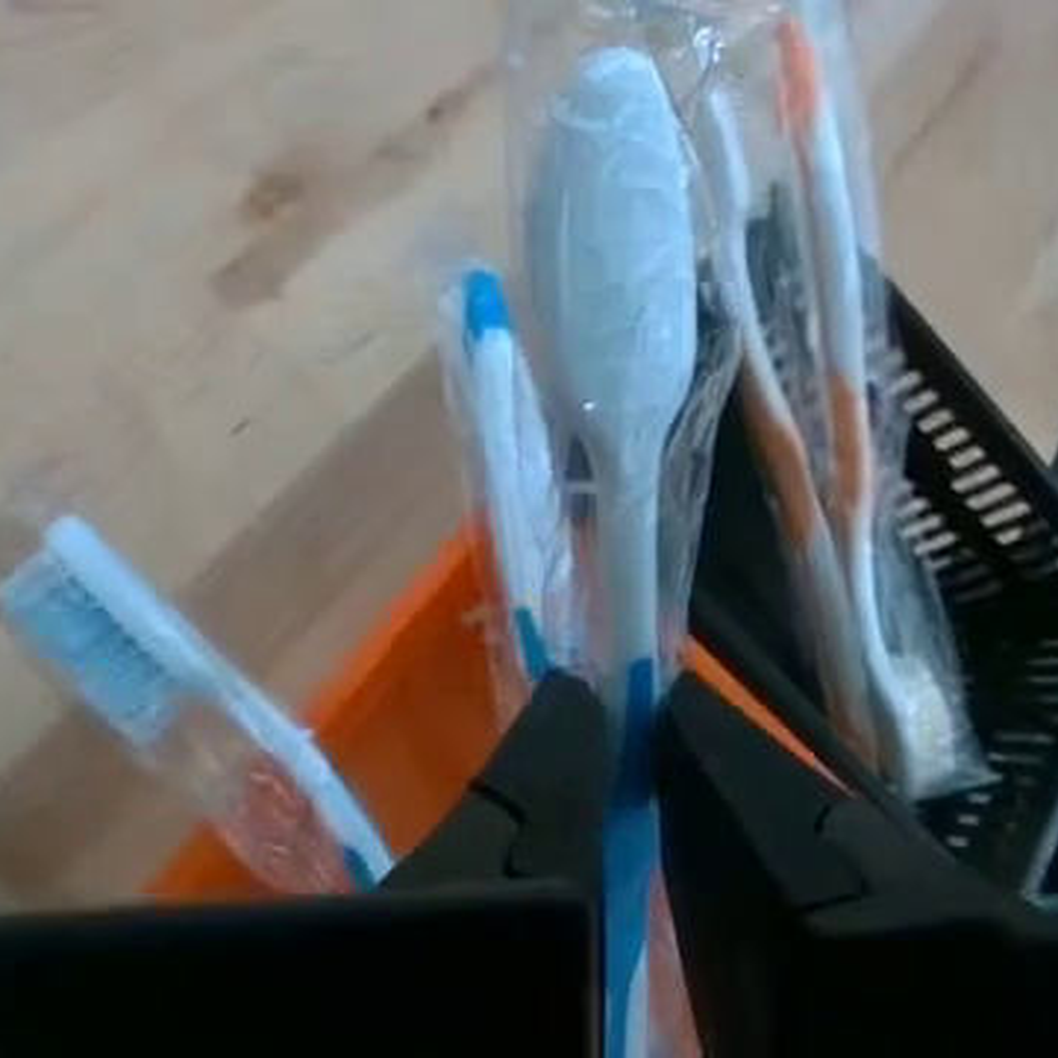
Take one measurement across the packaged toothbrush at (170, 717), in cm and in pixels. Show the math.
Physical span: about 1.8 cm
Endpoints: (134, 756), (225, 660)
Apparent span = sqrt((225 - 134)^2 + (756 - 660)^2) = 132 px
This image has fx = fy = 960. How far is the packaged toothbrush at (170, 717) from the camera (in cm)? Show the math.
Distance = focal length * physical span / apparent span = 960 * 1.8 / 132 = 13.1 cm
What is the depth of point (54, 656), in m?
0.13
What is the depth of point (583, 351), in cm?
9.4
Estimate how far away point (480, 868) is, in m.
0.06
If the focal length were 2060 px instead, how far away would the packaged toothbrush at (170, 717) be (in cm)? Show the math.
Distance = focal length * physical span / apparent span = 2060 * 1.8 / 132 = 28.1 cm
